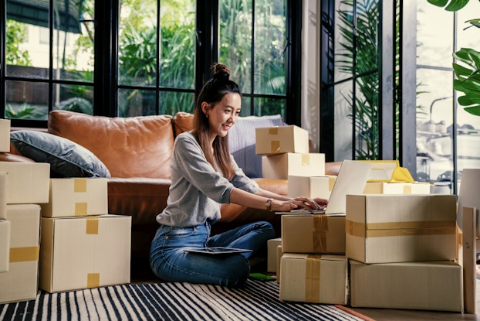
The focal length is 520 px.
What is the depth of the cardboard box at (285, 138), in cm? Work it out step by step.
Opposite edges: (255, 141), (308, 139)
Real size ≈ 30.9 cm
Size in the image = √((308 - 255)² + (141 - 139)²) = 53 px
Depth = focal length · real size / size in the image = 520 · 30.9 / 53 = 303.2 cm
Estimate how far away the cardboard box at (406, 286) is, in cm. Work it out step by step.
Opposite edges: (349, 285), (462, 287)
Real size ≈ 38.8 cm
Size in the image = √((462 - 349)² + (287 - 285)²) = 113 px
Depth = focal length · real size / size in the image = 520 · 38.8 / 113 = 178.5 cm
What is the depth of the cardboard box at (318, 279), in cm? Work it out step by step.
Opposite edges: (279, 279), (348, 280)
Real size ≈ 24.2 cm
Size in the image = √((348 - 279)² + (280 - 279)²) = 69 px
Depth = focal length · real size / size in the image = 520 · 24.2 / 69 = 182.4 cm
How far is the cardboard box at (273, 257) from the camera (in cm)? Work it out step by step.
Opposite edges: (275, 238), (269, 272)
Real size ≈ 16.3 cm
Size in the image = √((275 - 269)² + (272 - 238)²) = 35 px
Depth = focal length · real size / size in the image = 520 · 16.3 / 35 = 242.2 cm
